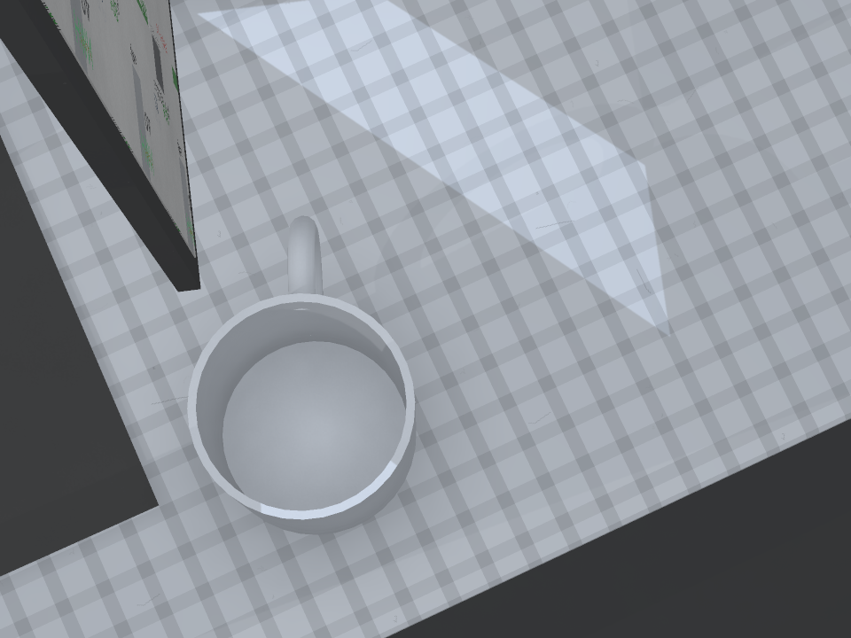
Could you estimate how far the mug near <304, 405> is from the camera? ~76.8 cm
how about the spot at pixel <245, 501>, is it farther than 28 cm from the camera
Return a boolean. True
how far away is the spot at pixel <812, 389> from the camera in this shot ~77.3 cm
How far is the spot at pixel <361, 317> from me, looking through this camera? ~68.2 cm
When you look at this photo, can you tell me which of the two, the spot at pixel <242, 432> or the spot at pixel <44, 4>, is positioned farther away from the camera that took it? The spot at pixel <242, 432>
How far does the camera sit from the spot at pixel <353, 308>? ~68.3 cm
